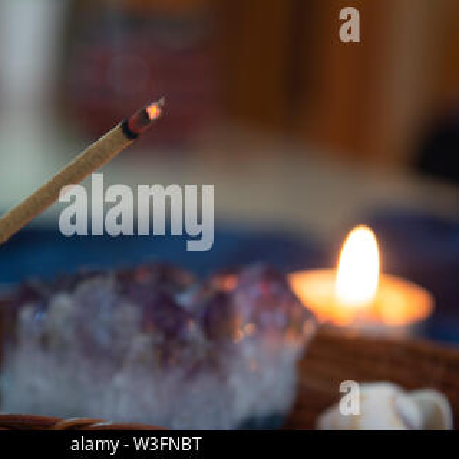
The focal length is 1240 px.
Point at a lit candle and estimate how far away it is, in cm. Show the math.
Position in the image: (363, 291)
Edges: (291, 273), (431, 311)
Size in pixels = √((431 − 291)² + (311 − 273)²) = 145 px
Real size ≈ 4.1 cm
Distance = focal length × real size ÷ size in pixels = 1240 × 4.1 ÷ 145 = 35.1 cm
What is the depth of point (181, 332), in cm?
27.0
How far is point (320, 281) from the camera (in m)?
0.396
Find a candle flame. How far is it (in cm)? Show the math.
Position in the image: (357, 268)
Edges: (353, 307), (363, 225)
Size in pixels = √((363 − 353)² + (307 − 225)²) = 83 px
Real size ≈ 2.3 cm
Distance = focal length × real size ÷ size in pixels = 1240 × 2.3 ÷ 83 = 34.4 cm
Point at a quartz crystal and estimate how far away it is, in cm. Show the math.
Position in the image: (157, 346)
Edges: (5, 349), (303, 346)
Size in pixels = √((303 − 5)² + (349 − 346)²) = 298 px
Real size ≈ 6.6 cm
Distance = focal length × real size ÷ size in pixels = 1240 × 6.6 ÷ 298 = 27.5 cm
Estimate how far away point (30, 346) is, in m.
0.279
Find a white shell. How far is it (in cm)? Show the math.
Position in the image: (390, 410)
Edges: (320, 415), (449, 408)
Size in pixels = √((449 − 320)² + (415 − 408)²) = 129 px
Real size ≈ 2.8 cm
Distance = focal length × real size ÷ size in pixels = 1240 × 2.8 ÷ 129 = 26.9 cm
